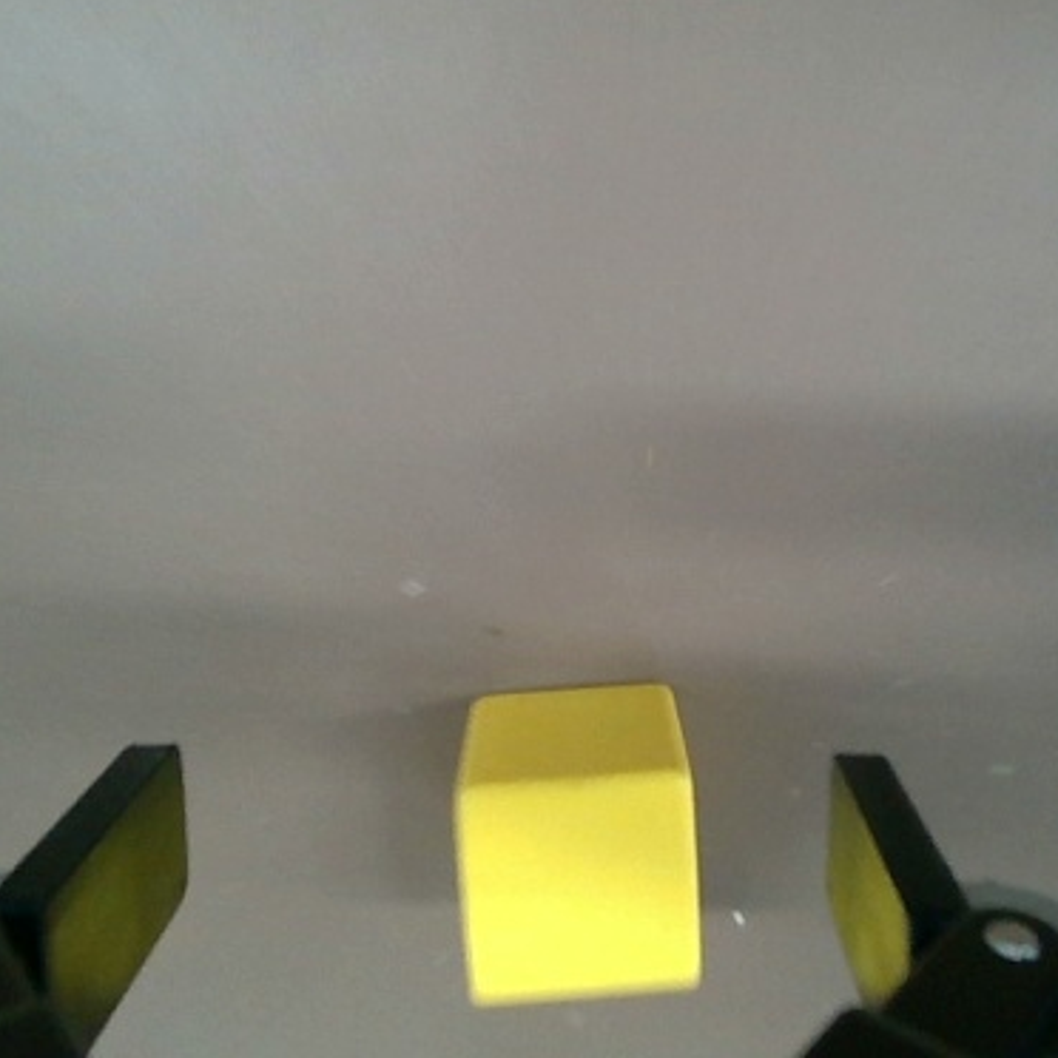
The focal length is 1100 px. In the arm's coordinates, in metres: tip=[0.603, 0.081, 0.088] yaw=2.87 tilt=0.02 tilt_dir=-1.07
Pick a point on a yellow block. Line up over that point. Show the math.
Yellow block: pixel (573, 780)
Spot straight below the gripper: (545, 585)
Offset right in the picture: about 0.006 m
Offset up in the picture: about -0.028 m
Picture right, in the arm's axes = (cos(yaw), sin(yaw)) = (cos(2.87), sin(2.87)) = (-0.963, 0.268)
Picture up, in the arm's axes = (-sin(yaw), cos(yaw)) = (-0.268, -0.963)
Move = offset right * picture right + offset up * picture up = 0.006 * (-0.963, 0.268) + (-0.028) * (-0.268, -0.963) = (0.002, 0.029) m
New position = tip + move = (0.603, 0.081) + (0.002, 0.029) = (0.605, 0.110) m
Length of the move = sqrt(0.002^2 + 0.029^2) = 0.029 m
Lined up before moving (within 0.02 m)? 0.029 >= 0.02, so no
